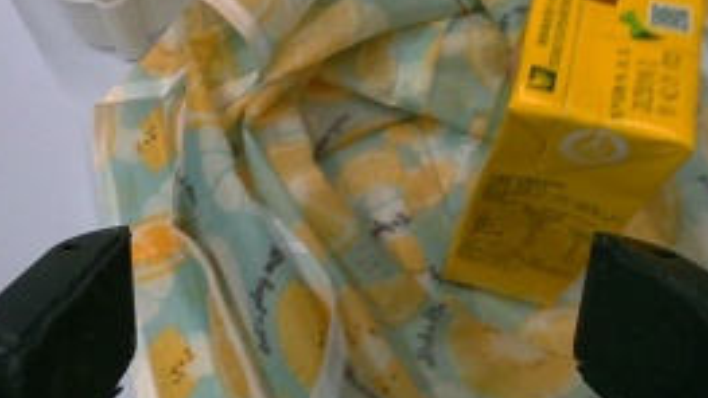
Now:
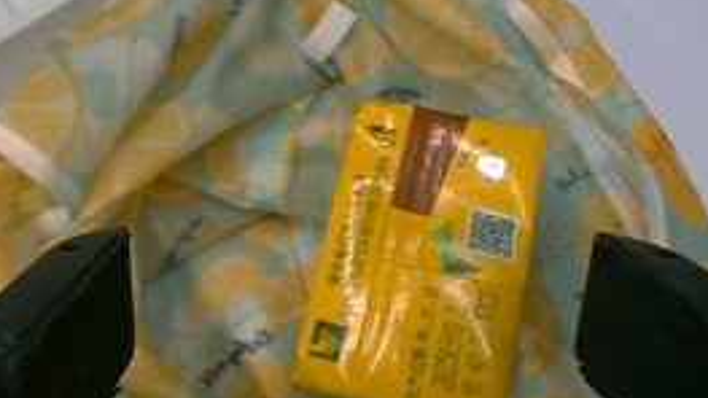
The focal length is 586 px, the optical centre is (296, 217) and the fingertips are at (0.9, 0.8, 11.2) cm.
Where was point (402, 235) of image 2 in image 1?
[594, 16]
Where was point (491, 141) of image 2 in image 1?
out of view
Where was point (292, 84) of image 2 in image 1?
[437, 4]
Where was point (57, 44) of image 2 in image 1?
out of view
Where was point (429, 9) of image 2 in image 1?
out of view
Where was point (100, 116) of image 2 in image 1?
out of view
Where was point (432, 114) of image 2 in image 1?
out of view
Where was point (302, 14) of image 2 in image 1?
out of view
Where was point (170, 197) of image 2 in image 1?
[321, 97]
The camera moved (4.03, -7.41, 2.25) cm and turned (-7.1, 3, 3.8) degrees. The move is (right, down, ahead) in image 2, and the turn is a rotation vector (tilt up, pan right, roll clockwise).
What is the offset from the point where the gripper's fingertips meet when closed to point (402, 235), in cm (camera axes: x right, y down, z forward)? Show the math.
Match in image 1: (594, 16)
Lens distortion: small
With the camera's turn undone = (594, 16) rotated by (7.1, -3, -3.8) degrees = (554, -82)
Disparity in y = -82 − 235 = -317 px
Pixels from centre = -82 − 217 = -299 px
Depth = (focal length × move down − pixels from centre × move ahead) / disparity = (586 × (-7.41) − (-299) × 2.25) / (-317) = (-4342.26 − (-672.75)) / (-317) = -3669.51 / (-317) = 11.6 cm
Right of the camera = (x − centre x) × depth / focal length = (402 − 296) × 11.6 / 586 = 2.1 cm
Down from the camera = (y − centre y) × depth / focal length = (235 − 217) × 11.6 / 586 = 0.4 cm
Offset = (right, down, depth) − fingertips = (2.1, 0.4, 11.6) − (0.9, 0.8, 11.2) = (1.2, -0.4, 0.4) cm
Between the fingers? yes
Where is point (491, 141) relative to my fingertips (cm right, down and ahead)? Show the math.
Match in image 1: out of view, so can't triangulate
Estimated depth ≈ 12.0 cm
Right of the camera = (x − centre x) × depth / focal length = (491 − 296) × 12.0 / 586 = 4.0 cm
Down from the camera = (y − centre y) × depth / focal length = (141 − 217) × 12.0 / 586 = -1.6 cm
Offset = (right, down, depth) − fingertips = (4.0, -1.6, 12.0) − (0.9, 0.8, 11.2) = (3.1, -2.4, 0.8) cm
Between the fingers? no
